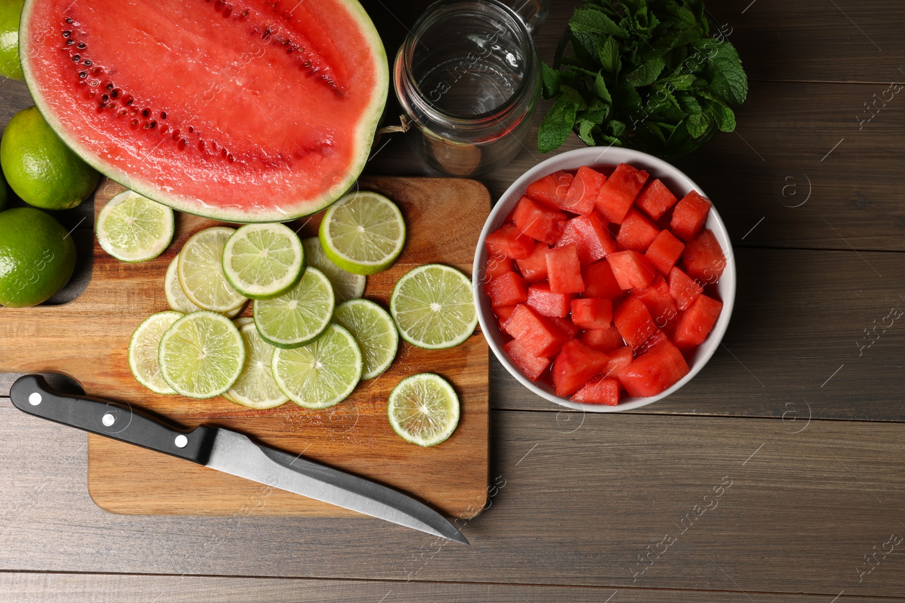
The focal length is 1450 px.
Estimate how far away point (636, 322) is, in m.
0.734
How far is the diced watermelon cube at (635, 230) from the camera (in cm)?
73.8
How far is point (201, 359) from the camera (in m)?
0.765
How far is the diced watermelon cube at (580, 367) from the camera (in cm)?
73.4
